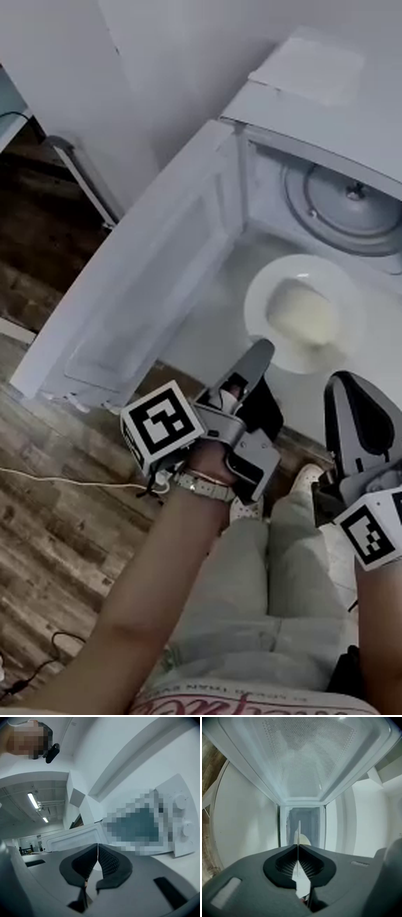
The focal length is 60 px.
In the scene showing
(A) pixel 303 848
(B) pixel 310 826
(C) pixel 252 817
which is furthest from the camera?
(B) pixel 310 826

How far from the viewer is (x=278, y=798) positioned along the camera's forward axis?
0.199 metres

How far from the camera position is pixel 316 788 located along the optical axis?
16.4 centimetres

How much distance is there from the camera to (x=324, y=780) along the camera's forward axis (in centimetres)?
12.8

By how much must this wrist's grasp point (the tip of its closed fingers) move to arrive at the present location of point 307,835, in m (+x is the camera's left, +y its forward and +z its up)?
(-0.053, 0.440, -0.123)

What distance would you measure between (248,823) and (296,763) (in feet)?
0.541

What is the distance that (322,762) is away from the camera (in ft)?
0.260

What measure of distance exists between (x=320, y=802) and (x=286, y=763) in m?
0.203

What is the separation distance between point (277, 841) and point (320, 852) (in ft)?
0.907

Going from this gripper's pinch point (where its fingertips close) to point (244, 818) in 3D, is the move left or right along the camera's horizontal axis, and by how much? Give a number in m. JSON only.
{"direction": "left", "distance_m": 0.129}

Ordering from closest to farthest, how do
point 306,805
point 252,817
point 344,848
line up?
1. point 252,817
2. point 306,805
3. point 344,848

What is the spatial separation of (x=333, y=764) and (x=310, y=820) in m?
0.488

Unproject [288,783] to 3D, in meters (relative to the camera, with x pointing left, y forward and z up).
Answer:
(0.034, 0.139, 0.088)

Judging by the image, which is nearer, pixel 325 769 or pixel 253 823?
pixel 325 769

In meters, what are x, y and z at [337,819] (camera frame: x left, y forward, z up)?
(-0.432, 0.659, -0.027)

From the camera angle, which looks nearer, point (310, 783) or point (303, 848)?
point (303, 848)

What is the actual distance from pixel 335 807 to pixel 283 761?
2.389 feet

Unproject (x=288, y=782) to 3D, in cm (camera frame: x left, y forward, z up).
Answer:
(3.4, 13.4, 8.8)

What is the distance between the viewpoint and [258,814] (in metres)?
0.149

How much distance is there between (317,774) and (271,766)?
0.305 feet

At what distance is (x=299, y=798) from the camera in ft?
0.738

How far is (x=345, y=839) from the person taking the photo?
25.86 inches

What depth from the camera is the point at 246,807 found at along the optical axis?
0.339ft

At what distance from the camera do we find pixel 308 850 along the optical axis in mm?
82

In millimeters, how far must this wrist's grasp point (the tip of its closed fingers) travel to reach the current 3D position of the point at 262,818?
149

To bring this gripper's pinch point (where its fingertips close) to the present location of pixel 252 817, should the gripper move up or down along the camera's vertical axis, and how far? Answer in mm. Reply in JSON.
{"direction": "up", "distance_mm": 50}
